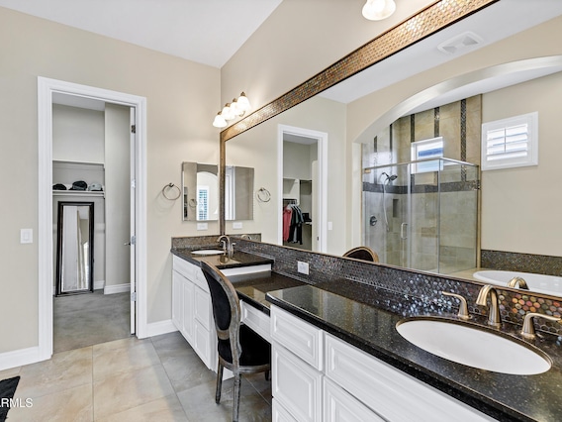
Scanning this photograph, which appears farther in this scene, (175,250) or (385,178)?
(175,250)

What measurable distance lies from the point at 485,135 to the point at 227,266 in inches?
70.6

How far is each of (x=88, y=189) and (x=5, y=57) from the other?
261 cm

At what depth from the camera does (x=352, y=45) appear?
1.75 meters

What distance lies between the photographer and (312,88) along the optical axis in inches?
82.2

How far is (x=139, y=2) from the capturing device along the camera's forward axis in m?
2.41

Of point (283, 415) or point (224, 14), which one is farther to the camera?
point (224, 14)

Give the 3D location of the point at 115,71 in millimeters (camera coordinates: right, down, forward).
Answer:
(-1607, -1347, 2906)

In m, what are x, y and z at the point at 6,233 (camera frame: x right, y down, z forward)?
(-2.25, 0.18, 2.45)

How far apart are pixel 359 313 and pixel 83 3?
120 inches

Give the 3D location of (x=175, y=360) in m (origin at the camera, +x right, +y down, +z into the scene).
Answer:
(-0.90, 1.28, 2.57)

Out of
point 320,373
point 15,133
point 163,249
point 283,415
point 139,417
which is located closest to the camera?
point 320,373

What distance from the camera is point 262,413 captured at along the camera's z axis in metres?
1.88

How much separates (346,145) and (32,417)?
2.57m

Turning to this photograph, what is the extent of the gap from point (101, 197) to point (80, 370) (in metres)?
3.14

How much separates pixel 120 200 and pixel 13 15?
2.62m

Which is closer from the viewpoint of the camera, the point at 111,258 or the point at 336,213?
the point at 336,213

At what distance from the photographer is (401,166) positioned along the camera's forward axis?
1.57 meters

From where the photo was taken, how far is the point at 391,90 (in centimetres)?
158

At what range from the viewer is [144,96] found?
3053 millimetres

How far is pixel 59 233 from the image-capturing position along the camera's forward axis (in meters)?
4.51

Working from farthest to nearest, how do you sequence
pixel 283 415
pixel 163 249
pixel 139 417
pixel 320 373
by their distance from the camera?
pixel 163 249
pixel 139 417
pixel 283 415
pixel 320 373

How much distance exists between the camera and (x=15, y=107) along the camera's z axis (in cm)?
247
